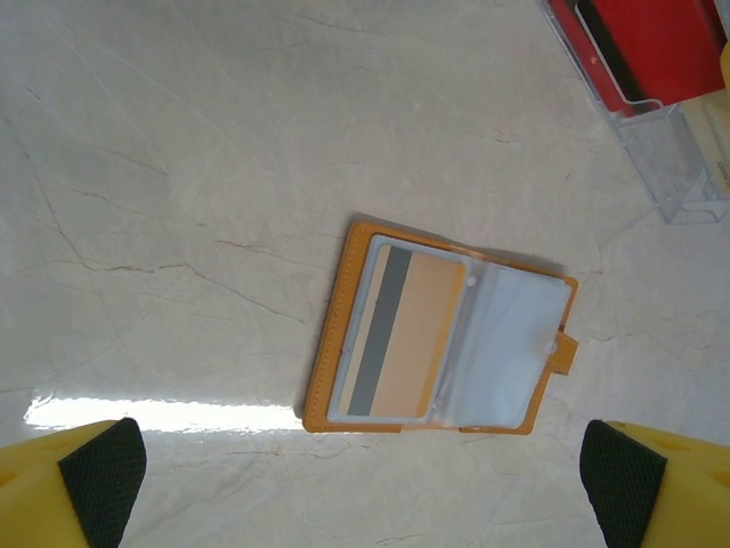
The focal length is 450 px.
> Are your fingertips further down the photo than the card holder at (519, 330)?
Yes
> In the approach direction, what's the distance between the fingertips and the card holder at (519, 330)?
Approx. 15cm
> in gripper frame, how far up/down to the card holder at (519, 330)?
7cm down
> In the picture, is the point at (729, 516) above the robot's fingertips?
No
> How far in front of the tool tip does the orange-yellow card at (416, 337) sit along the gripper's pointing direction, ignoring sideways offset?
Approx. 12cm
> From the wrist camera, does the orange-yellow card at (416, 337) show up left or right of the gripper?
Right
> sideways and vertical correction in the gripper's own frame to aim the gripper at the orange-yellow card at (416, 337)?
3cm right and 6cm down
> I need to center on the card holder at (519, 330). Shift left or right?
Right
